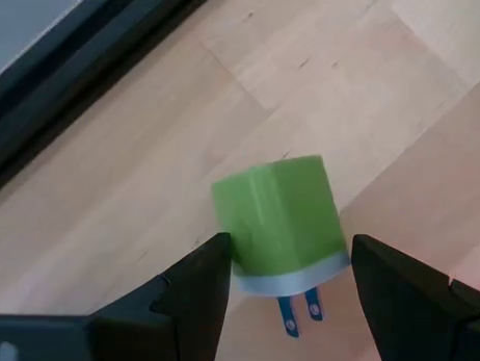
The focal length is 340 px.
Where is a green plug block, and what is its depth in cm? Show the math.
Position in the image: (276, 213)
Edge pixels: (263, 165), (299, 293)
Size in the image = √((299 − 263)² + (293 − 165)²) = 133 px
True size ≈ 3.9 cm
Depth = focal length × true size / size in the image = 340 × 3.9 / 133 = 10.0 cm
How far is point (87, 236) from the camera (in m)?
0.13
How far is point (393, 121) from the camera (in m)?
0.13
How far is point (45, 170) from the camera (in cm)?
13.3
